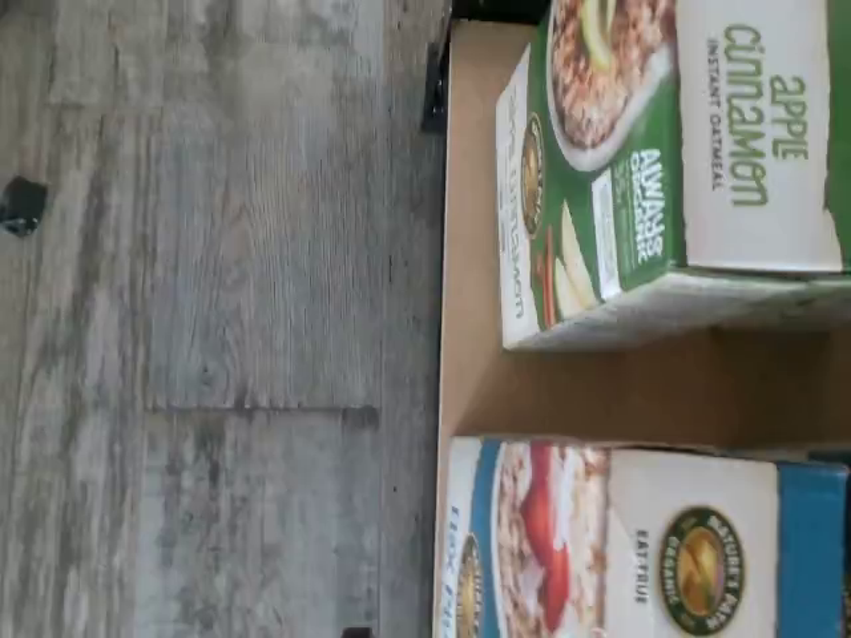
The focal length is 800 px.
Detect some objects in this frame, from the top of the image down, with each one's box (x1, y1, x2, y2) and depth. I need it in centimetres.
green oatmeal box: [496, 0, 851, 350], 20.3 cm
brown cardboard box: [435, 23, 851, 574], 40.0 cm
black plastic part: [0, 177, 48, 238], 46.6 cm
blue oatmeal box: [435, 439, 847, 638], 22.8 cm

